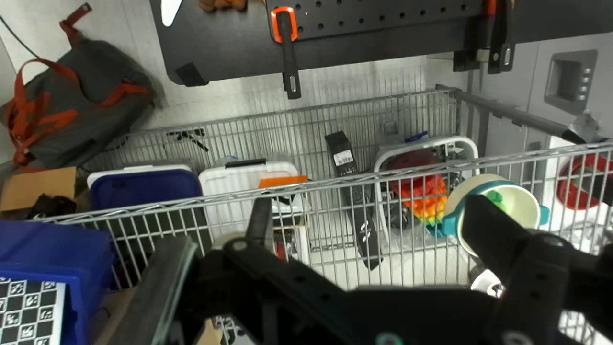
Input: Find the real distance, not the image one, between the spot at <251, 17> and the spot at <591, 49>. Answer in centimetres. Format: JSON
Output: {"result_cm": 73.9}
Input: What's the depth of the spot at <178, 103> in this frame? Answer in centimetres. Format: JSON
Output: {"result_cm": 123.0}
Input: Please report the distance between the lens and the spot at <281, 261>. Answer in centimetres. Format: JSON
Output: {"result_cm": 9.9}
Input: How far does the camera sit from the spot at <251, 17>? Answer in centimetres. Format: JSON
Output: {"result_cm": 43.7}
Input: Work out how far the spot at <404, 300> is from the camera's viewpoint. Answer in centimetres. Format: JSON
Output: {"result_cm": 9.2}
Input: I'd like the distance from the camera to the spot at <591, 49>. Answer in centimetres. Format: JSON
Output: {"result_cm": 74.2}
